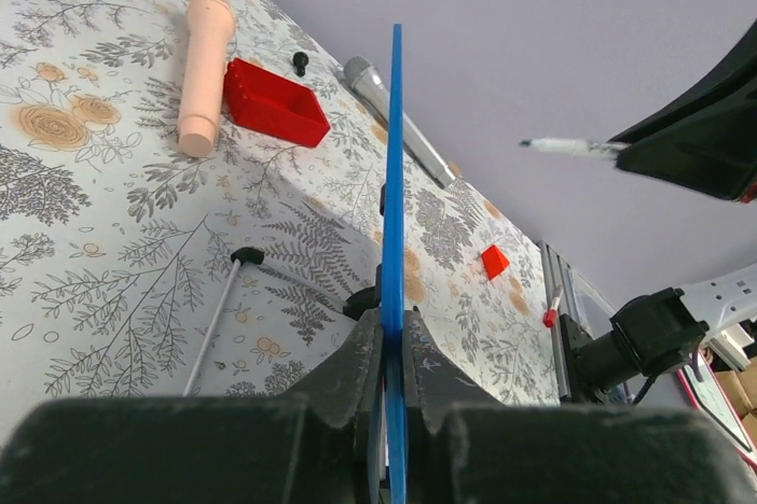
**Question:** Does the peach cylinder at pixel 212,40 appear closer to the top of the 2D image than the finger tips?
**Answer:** Yes

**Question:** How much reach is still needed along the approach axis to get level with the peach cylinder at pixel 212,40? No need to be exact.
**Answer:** About 14 inches

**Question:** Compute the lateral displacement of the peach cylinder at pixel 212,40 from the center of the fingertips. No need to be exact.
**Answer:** Left by 7 inches

